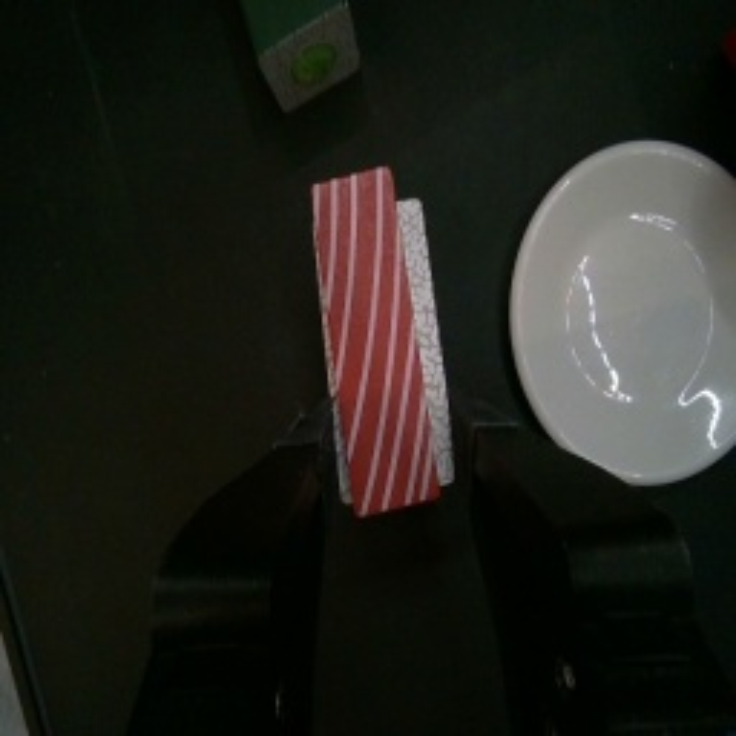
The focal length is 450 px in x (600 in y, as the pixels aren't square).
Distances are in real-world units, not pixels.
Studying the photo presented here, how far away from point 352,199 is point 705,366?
14.1cm

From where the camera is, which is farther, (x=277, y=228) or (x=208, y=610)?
(x=277, y=228)

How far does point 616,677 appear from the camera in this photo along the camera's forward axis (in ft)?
0.218

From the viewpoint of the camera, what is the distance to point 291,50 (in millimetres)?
163

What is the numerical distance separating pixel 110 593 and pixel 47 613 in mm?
31

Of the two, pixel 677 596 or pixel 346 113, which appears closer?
pixel 677 596

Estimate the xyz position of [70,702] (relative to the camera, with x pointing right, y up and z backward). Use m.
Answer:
(-0.130, -0.109, -0.193)

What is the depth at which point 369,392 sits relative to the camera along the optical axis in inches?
5.09

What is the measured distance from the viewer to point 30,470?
0.662 ft

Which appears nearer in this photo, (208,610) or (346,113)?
(208,610)

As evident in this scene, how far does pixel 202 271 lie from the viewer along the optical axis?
197mm

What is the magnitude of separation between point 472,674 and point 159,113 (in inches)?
8.79

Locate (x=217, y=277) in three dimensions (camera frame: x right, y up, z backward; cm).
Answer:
(-6.7, 2.9, -19.6)

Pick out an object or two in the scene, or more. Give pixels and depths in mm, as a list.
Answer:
- salmon sushi (375, 343): 130 mm
- round white plate (639, 303): 172 mm

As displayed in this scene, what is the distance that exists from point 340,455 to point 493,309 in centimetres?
8.3

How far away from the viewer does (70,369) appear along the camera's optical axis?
7.96 inches

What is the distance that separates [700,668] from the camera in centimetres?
6.7

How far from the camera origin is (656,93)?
177 millimetres
